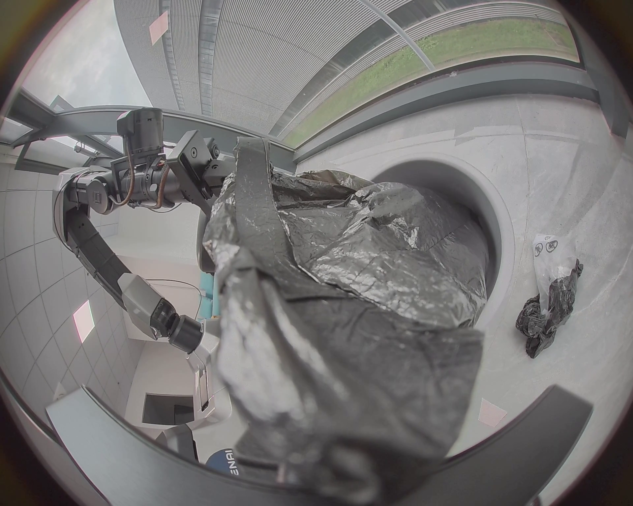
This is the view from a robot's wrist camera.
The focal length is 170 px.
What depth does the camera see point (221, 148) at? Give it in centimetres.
82.9 centimetres.
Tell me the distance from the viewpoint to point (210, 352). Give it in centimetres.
Depth: 32.7 centimetres.
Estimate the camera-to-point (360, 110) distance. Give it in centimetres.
About 52.2 centimetres from the camera.
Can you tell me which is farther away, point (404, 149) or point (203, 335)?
Point (404, 149), I'd say.
